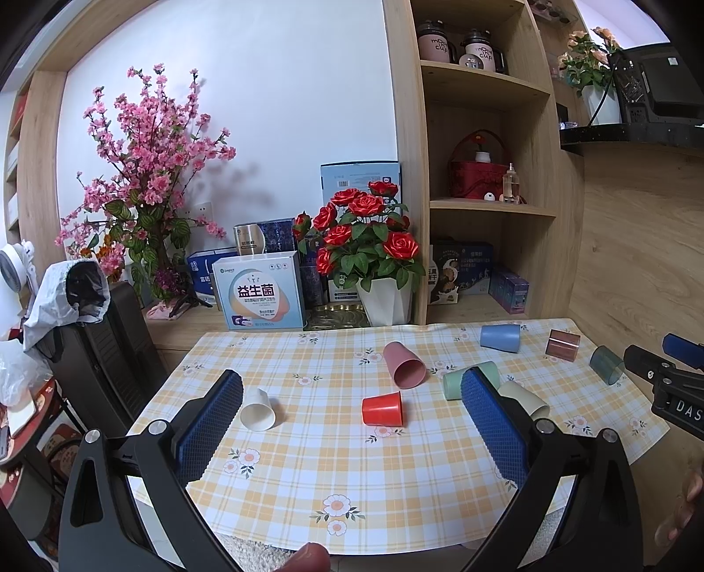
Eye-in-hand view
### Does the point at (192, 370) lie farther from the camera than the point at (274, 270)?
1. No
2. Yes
1.

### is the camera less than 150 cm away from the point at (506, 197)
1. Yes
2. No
1.

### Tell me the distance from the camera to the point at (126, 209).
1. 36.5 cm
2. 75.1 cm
2.

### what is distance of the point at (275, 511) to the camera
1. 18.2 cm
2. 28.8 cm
2.

